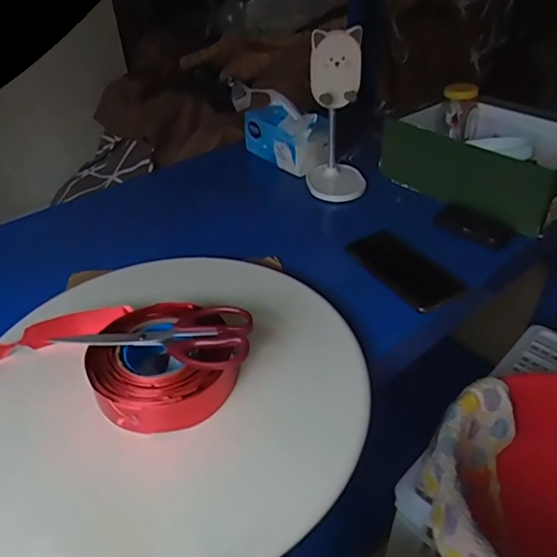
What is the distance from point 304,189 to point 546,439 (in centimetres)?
55.6

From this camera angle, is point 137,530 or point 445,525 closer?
point 137,530

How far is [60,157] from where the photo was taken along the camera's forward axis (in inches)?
58.85

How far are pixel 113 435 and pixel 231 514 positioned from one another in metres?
0.13

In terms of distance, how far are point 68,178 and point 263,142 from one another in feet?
2.75

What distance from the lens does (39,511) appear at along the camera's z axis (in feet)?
1.34

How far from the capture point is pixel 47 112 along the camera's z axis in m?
1.43

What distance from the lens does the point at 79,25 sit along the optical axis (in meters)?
1.40

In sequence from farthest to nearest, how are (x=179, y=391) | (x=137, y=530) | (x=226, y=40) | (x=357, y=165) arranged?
(x=226, y=40), (x=357, y=165), (x=179, y=391), (x=137, y=530)

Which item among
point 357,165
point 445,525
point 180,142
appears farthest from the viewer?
point 180,142

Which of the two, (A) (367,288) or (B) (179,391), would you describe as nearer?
(B) (179,391)

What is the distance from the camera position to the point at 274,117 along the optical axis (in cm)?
93.6

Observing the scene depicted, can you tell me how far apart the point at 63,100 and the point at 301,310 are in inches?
47.31

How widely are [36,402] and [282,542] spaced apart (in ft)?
0.89

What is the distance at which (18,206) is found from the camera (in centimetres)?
148.9

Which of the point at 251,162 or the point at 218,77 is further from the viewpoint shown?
the point at 218,77

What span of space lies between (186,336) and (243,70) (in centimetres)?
121.9

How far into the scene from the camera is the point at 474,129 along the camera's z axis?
0.99 meters

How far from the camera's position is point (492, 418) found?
0.66 m

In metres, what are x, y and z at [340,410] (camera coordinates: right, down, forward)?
(0.058, 0.125, 0.468)

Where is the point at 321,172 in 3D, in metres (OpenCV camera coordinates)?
(0.079, -0.195, 0.912)

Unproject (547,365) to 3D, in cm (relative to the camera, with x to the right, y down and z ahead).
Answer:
(45.8, 14.9, 84.5)

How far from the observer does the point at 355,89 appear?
0.80m
